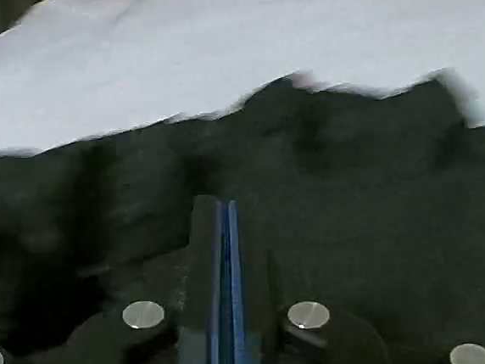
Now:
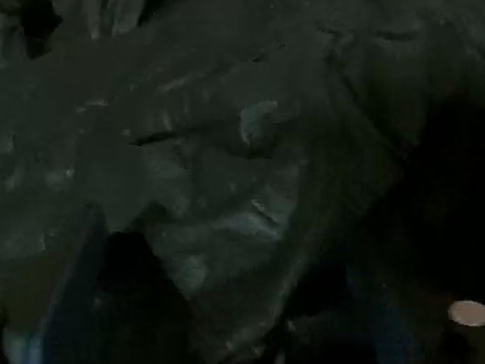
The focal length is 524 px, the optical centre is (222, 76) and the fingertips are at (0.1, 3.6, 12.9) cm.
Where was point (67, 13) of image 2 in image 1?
[341, 142]
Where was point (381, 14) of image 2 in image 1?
out of view
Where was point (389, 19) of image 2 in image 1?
out of view
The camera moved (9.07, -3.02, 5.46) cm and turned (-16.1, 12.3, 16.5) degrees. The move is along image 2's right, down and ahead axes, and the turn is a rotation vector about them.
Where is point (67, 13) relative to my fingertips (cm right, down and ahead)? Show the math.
In image 1: (341, 142)
Lens distortion: small
Without the rotation = (341, 142) rotated by (16.1, -12.3, -16.5) degrees = (220, -25)
Shift in x = 220 - 67 = 153 px
Pixels from centre = 220 - 222 = -2 px
Depth = (focal length · move right - pixels from centre · move ahead) / shift = (524 · 9.07 - (-2) · 5.46) / 153 = (4752.68 - (-10.92)) / 153 = 4763.6 / 153 = 31.1 cm
Right of the camera ≈ -9.6 cm
Down from the camera ≈ -3.9 cm
Offset = (right, down, depth) - fingertips = (-9.6, -3.9, 31.1) - (0.1, 3.6, 12.9) = (-9.7, -7.5, 18.2) cm
Between the fingers? no
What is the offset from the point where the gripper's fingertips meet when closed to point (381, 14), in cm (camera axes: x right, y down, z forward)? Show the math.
In image 1: out of view, so can't triangulate
Estimated depth ≈ 17.6 cm
Right of the camera ≈ 5.6 cm
Down from the camera ≈ -2.1 cm
Offset = (right, down, depth) - fingertips = (5.6, -2.1, 17.6) - (0.1, 3.6, 12.9) = (5.5, -5.7, 4.7) cm
Between the fingers? no
